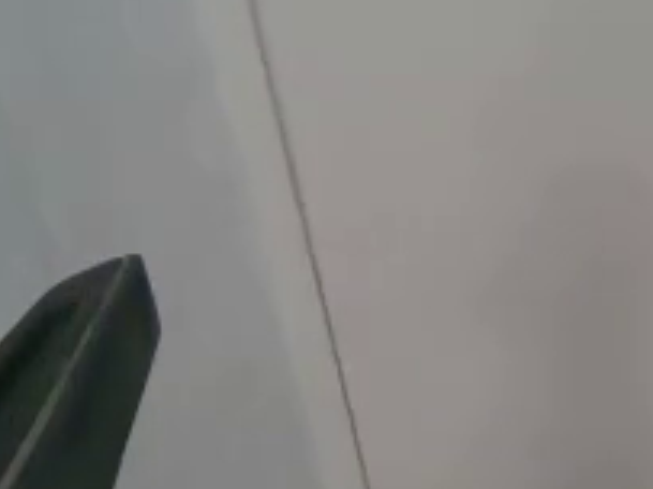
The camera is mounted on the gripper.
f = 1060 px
| camera-to-pixel (445,442) distance | 0.782 m |
| camera depth of pixel (570,452) | 0.754 m |
| foreground pick, pixel (464,471) vs pixel (545,117) | pixel (545,117) |
| pixel (384,368) compared to pixel (352,110), nearer | pixel (352,110) |
| pixel (390,345) camera range | 0.744 m |
